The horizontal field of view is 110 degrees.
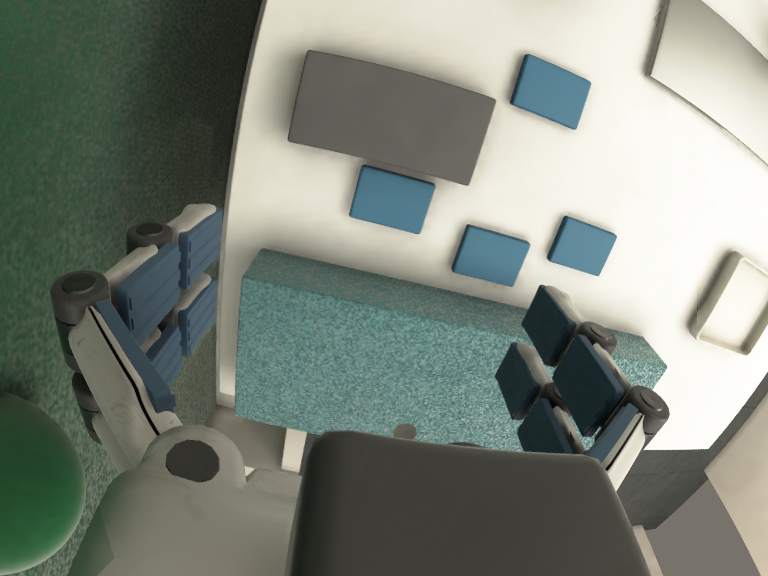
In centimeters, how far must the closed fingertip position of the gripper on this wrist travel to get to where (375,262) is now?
14.9

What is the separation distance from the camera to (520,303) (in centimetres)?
31.5

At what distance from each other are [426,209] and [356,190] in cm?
5.0

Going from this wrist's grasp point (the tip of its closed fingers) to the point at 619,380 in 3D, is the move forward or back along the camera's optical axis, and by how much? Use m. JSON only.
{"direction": "back", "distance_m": 0.049}

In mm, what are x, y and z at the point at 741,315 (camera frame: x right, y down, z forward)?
(406, 31, 324)

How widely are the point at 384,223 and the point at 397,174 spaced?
0.117 feet

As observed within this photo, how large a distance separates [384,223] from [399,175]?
0.035m

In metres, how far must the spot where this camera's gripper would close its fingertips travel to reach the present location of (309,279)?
0.125

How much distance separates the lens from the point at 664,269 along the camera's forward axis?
0.300 m

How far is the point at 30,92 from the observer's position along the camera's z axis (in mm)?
200

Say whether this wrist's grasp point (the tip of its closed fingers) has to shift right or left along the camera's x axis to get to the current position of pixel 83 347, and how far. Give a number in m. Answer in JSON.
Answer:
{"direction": "left", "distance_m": 0.057}

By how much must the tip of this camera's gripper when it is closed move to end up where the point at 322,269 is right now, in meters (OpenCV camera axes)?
(-0.040, -0.018, 0.133)

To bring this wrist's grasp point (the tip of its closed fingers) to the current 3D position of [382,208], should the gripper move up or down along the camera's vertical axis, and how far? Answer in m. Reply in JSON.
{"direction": "up", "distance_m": 0.059}

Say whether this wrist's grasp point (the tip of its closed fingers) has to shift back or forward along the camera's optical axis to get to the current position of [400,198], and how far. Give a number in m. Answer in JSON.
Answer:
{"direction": "forward", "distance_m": 0.116}

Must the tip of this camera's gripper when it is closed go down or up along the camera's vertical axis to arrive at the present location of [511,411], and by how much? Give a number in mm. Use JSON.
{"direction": "down", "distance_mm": 43}

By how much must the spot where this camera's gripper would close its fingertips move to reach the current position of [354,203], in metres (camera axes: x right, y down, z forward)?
(-0.016, -0.063, 0.117)

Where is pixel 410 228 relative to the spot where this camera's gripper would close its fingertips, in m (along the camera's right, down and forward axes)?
(0.023, -0.047, 0.126)

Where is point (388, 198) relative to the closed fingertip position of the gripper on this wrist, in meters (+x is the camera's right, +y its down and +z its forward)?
(0.007, -0.066, 0.116)

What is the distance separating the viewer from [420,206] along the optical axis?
0.880 ft

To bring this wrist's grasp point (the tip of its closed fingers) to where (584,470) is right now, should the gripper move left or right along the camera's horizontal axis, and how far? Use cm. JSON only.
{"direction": "right", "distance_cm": 2.4}
